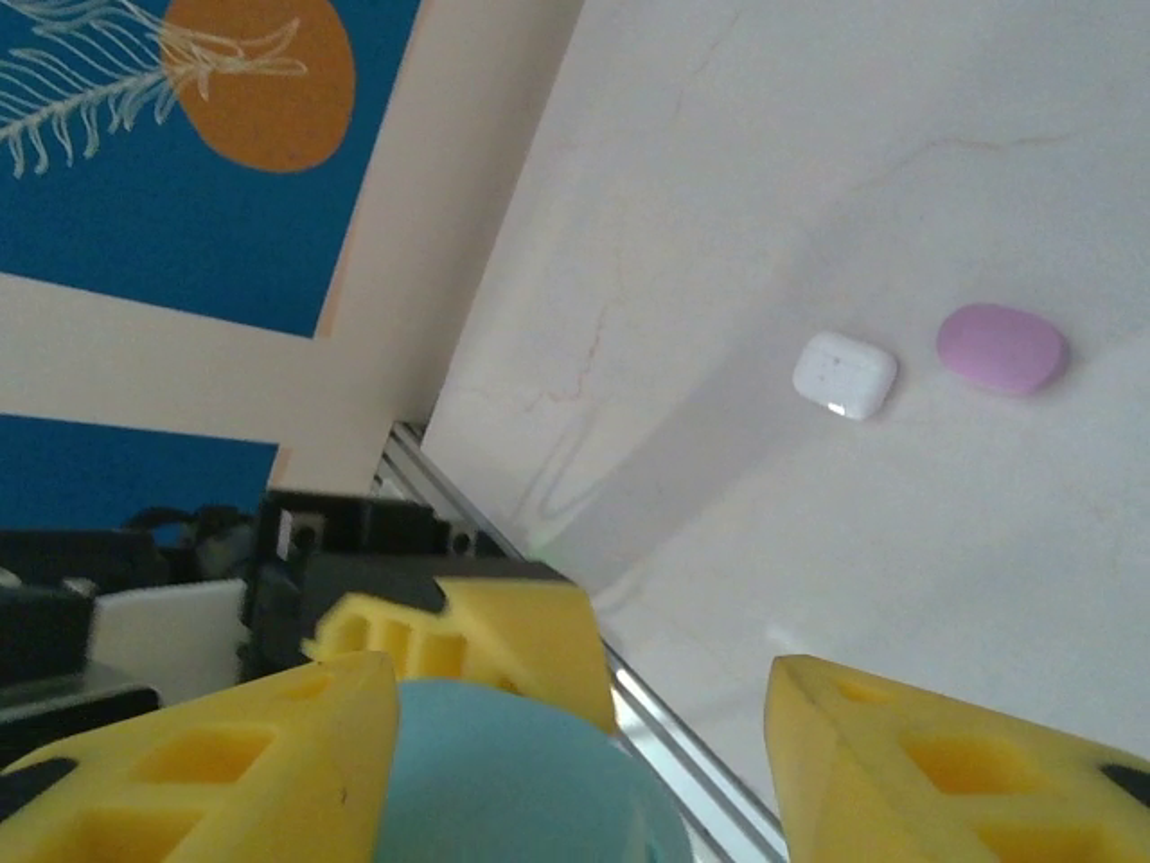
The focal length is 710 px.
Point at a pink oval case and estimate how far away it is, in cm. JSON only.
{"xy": [1003, 349], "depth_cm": 35.5}
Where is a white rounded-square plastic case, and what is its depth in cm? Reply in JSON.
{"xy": [845, 376], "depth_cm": 42.1}
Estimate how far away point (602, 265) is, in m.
0.61
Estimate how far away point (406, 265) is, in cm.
75.9
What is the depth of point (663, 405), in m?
0.55
